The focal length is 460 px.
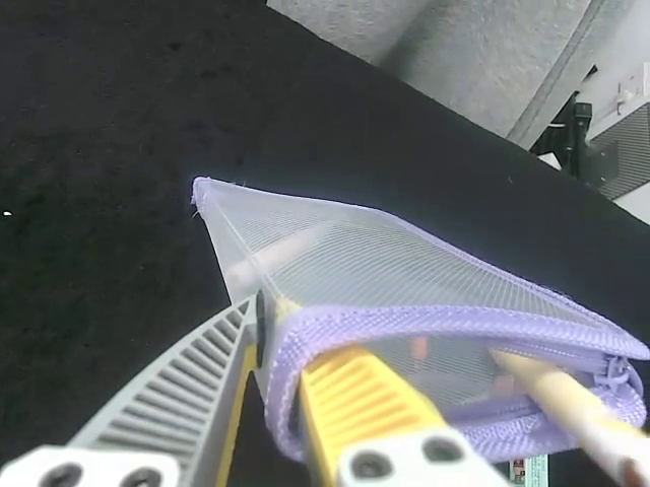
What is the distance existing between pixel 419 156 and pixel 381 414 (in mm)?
300

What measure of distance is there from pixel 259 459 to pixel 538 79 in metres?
0.465

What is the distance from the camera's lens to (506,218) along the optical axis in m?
0.363

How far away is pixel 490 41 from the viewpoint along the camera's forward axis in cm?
45.6

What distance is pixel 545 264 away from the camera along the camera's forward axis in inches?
14.06

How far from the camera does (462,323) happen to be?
0.117 metres

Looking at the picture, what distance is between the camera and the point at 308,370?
10.2cm

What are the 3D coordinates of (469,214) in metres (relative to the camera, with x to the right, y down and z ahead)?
(0.119, -0.017, 0.353)

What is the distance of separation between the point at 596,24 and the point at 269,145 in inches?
14.29

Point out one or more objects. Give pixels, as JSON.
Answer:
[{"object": "pouch", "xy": [406, 269]}]

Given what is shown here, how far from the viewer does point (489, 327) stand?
118mm

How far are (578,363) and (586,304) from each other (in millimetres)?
260

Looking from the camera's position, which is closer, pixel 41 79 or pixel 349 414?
pixel 349 414

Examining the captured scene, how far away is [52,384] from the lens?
22.5 cm

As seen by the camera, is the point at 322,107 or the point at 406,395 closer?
the point at 406,395

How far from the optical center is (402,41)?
456 mm

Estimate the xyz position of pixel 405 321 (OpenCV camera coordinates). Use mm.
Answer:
(23, 21, 113)
